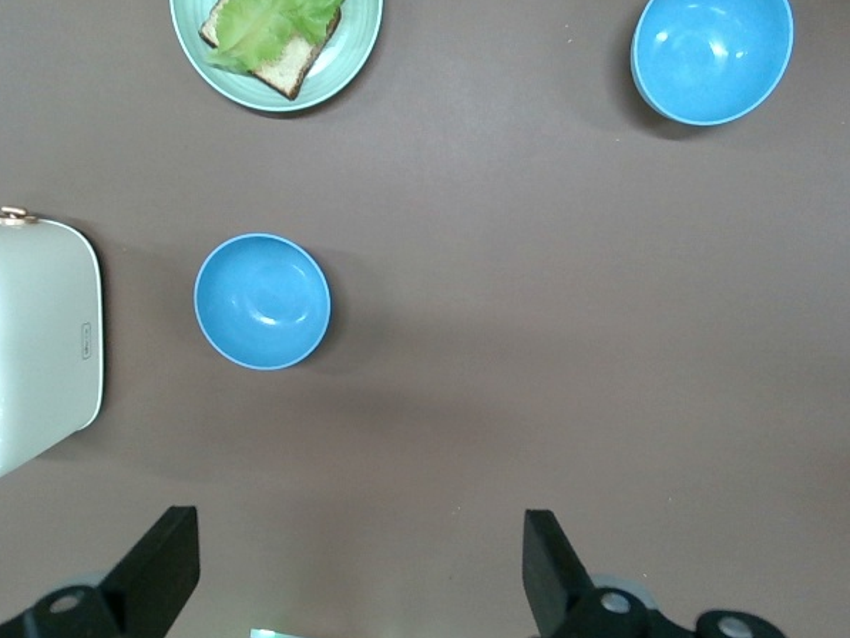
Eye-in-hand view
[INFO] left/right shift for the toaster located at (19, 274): 31.6 cm left
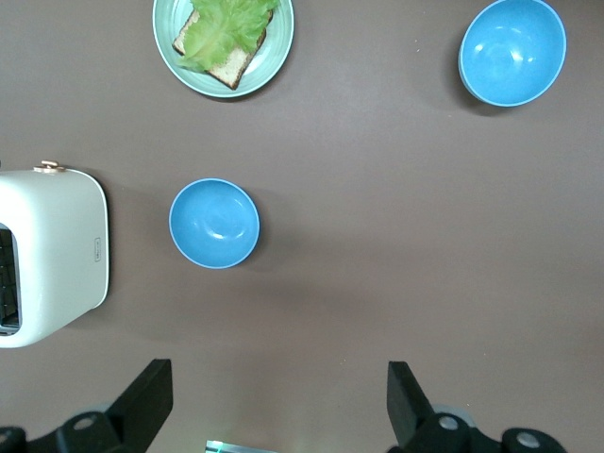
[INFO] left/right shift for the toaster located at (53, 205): 31.6 cm left
